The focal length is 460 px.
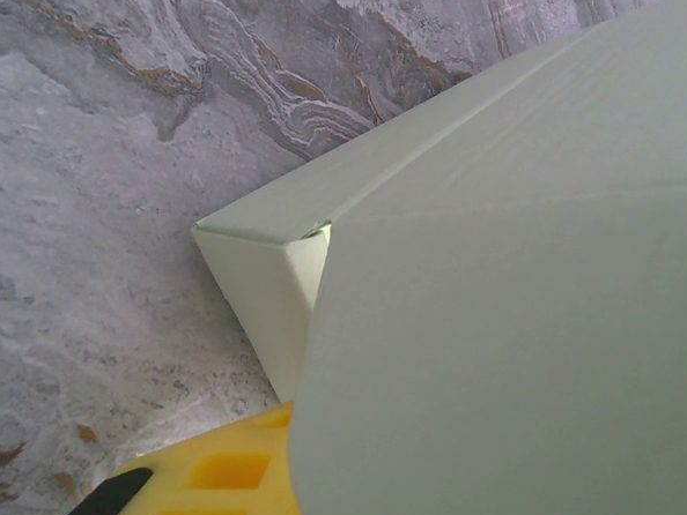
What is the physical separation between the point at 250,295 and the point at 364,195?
31 millimetres

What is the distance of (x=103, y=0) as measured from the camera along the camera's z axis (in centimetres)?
9.1

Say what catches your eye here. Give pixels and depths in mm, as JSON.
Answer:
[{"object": "card panel", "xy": [501, 323], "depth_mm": 52}]

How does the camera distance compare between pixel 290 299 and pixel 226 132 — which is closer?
pixel 290 299

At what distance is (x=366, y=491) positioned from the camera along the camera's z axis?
0.052 meters

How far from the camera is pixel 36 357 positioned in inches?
3.30

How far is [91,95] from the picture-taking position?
0.090 metres

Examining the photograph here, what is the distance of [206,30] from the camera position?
106 mm

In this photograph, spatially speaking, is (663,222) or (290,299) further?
(290,299)

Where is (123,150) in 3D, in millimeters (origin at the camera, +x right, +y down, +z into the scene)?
(-45, -22, 94)

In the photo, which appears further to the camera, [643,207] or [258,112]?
[258,112]

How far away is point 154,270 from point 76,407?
3.0 centimetres

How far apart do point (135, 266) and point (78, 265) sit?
1.1cm

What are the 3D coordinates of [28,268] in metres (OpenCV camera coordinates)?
(-0.057, 0.002, 0.083)

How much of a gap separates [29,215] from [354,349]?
66 mm

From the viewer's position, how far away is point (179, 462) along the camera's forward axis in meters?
0.066

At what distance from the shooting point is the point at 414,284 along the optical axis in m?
0.061

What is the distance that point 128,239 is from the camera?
9.5cm
